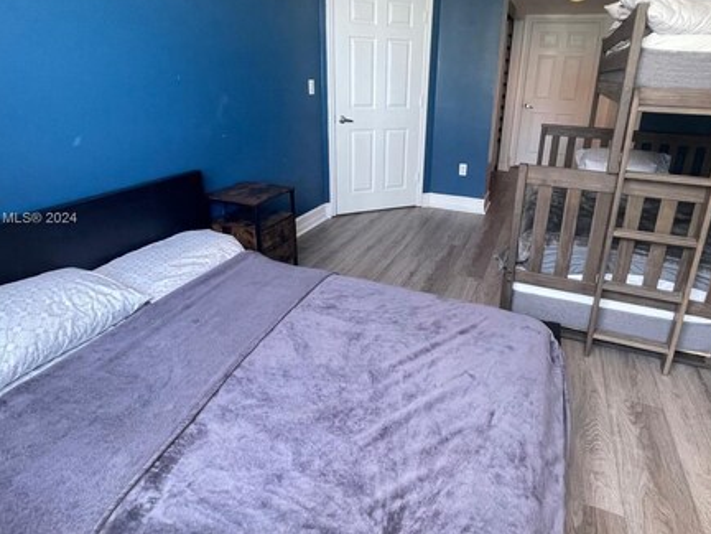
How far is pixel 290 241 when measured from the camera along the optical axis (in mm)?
2924

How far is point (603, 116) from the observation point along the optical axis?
538cm

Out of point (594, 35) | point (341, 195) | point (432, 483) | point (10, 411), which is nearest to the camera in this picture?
point (432, 483)

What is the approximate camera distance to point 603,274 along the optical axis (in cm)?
202

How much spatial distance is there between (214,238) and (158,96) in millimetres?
784

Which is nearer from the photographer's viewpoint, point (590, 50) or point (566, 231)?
point (566, 231)

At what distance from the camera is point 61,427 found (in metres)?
1.21

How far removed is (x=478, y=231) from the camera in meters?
3.83

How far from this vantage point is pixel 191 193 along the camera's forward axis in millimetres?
2435

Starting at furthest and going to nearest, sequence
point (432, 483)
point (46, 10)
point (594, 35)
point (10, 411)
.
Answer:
point (594, 35), point (46, 10), point (10, 411), point (432, 483)

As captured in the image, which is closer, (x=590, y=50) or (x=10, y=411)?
(x=10, y=411)

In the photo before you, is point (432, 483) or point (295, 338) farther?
point (295, 338)

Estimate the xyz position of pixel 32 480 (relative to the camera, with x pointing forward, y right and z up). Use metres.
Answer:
(1.09, -0.71, -0.46)

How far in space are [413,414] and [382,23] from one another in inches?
138

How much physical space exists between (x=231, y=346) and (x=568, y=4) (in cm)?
534

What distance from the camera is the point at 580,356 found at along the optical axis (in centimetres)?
217

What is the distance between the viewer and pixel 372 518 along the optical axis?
968 millimetres

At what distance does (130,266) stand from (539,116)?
5.75 meters

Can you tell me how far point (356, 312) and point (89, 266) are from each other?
3.82 ft

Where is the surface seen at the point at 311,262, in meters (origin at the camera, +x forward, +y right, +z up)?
(3.23, -0.30, 0.05)

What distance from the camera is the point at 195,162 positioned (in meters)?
2.51

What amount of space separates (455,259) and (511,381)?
2024mm

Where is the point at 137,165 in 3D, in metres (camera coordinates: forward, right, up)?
(2.17, -1.06, 0.51)
